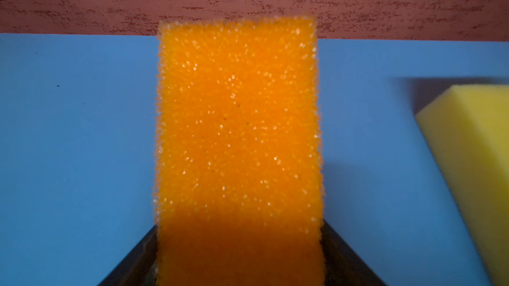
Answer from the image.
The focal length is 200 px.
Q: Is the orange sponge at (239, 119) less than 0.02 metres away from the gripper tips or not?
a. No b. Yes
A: a.
